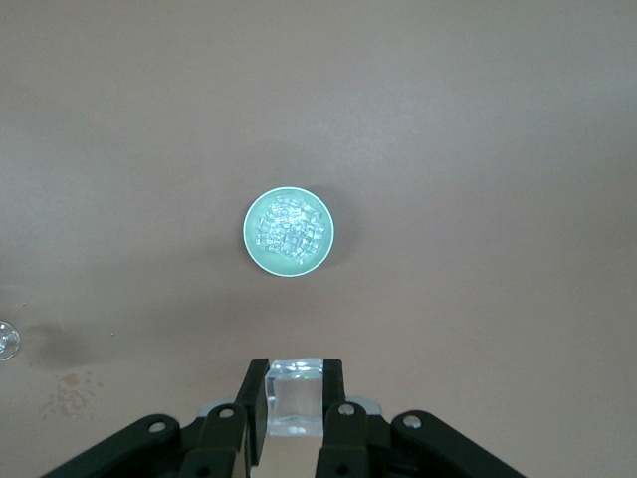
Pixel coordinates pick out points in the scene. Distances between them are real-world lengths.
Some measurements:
Could you work out the distance between the point at (466, 49) and the point at (43, 153)? No need to be exact. Use a full sentence.
The real-world distance between the point at (466, 49) and the point at (43, 153) is approximately 68 centimeters.
Has the point at (557, 198) got more than 31 centimeters of space between it and the camera? (yes/no)
yes
how far is it the point at (557, 198) to the point at (244, 354)
No need to be exact. Use a full sentence.
The estimated distance from the point at (244, 354) to the point at (557, 198) is 58 centimeters.
Determine the distance from the point at (413, 292) to the point at (358, 104). No need to be exact. Use a full sentence.
The Euclidean distance from the point at (413, 292) to the point at (358, 104) measures 32 centimeters.
What's the distance to the point at (43, 153) from the camera position? No need to be exact. Use a full sentence.
Relative to the camera, the point at (43, 153) sits at a depth of 60 centimeters.
